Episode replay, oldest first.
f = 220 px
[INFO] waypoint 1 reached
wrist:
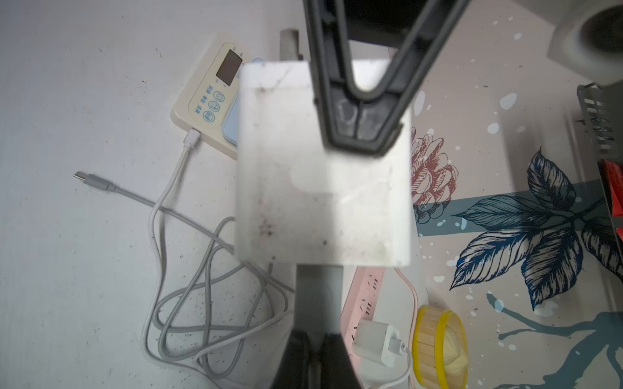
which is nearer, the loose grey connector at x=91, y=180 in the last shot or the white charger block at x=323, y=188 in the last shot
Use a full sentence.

Between the loose grey connector at x=91, y=180 in the last shot and the white charger block at x=323, y=188 in the last shot, the one more in the foreground is the white charger block.

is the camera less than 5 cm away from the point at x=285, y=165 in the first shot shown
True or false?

False.

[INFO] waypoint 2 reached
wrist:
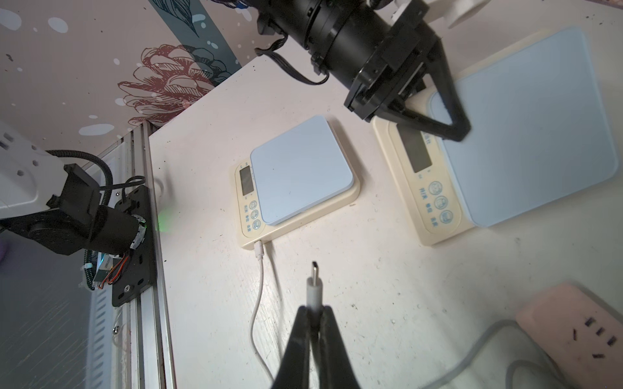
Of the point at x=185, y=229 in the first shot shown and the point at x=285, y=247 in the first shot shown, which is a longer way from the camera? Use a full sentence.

In terms of distance to the camera, between the point at x=185, y=229 in the first shot shown and the point at x=285, y=247 in the first shot shown the larger belongs to the point at x=185, y=229 in the first shot shown.

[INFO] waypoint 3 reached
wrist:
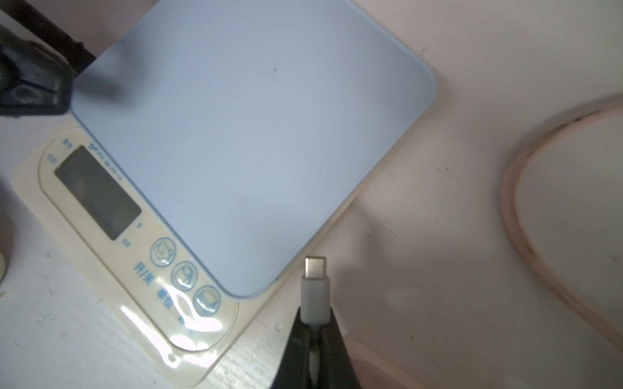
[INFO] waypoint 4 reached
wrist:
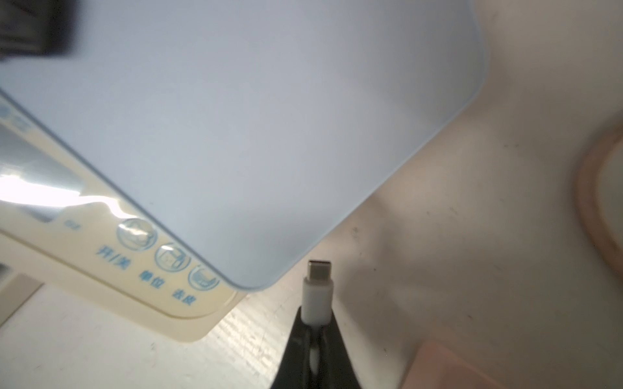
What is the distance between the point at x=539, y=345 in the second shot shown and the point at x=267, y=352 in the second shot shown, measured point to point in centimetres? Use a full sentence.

distance from the point at x=539, y=345 in the second shot shown to the point at x=267, y=352 in the second shot shown is roughly 25 cm

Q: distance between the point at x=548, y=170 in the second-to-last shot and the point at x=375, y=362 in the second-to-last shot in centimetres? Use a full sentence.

The straight-line distance between the point at x=548, y=170 in the second-to-last shot and the point at x=375, y=362 in the second-to-last shot is 14 cm.

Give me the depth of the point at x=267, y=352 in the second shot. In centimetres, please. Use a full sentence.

The range from the camera to the point at x=267, y=352 in the second shot is 24 cm.

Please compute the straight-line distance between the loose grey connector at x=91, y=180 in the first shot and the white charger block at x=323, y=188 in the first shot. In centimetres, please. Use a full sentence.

A string stretched from the loose grey connector at x=91, y=180 in the first shot to the white charger block at x=323, y=188 in the first shot would measure 23 cm.

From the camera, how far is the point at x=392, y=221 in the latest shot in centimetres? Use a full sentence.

The distance from the camera to the point at x=392, y=221 in the latest shot comes out to 12 cm.

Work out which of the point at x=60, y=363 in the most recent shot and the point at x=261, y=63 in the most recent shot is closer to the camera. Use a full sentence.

Of the two, the point at x=60, y=363 in the most recent shot and the point at x=261, y=63 in the most recent shot, the one nearest the camera is the point at x=261, y=63 in the most recent shot.

